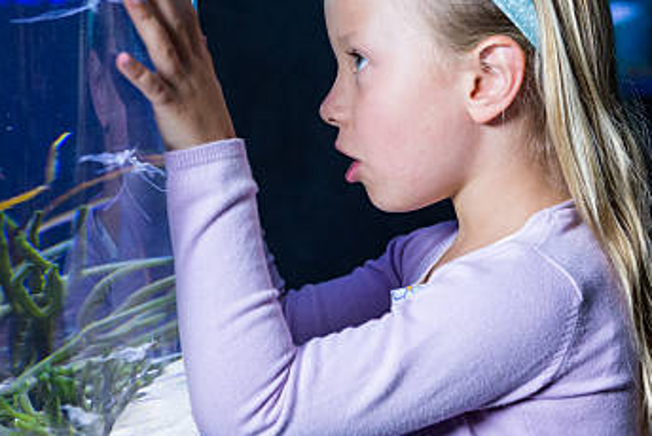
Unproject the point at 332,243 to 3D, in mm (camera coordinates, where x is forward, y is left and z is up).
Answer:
(1293, -8, -31)

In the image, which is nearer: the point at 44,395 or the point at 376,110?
the point at 44,395

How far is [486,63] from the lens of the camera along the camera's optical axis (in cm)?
90

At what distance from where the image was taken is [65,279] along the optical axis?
2.47 feet

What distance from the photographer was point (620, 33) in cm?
525

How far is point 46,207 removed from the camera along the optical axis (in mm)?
747

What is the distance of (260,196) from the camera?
1.28 metres

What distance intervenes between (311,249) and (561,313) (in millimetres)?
500

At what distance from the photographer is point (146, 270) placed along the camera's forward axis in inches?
32.3

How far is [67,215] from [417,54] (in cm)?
32

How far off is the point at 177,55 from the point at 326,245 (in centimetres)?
54

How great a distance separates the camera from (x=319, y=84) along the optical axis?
1254mm

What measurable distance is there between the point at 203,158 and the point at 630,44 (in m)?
4.74

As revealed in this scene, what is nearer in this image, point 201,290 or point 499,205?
point 201,290

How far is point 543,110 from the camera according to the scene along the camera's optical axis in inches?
37.2

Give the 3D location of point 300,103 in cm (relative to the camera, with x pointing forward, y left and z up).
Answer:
(125, 3, 14)

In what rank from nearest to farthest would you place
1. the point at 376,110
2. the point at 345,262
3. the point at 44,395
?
the point at 44,395 < the point at 376,110 < the point at 345,262

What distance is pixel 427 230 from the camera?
1.13 metres

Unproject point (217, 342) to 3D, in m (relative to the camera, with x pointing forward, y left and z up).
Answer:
(0.77, 0.08, -0.09)

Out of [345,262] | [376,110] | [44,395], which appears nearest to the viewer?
[44,395]

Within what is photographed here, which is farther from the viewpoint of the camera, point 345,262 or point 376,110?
point 345,262

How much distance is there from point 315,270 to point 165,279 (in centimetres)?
47

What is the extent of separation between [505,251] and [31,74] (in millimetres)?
391
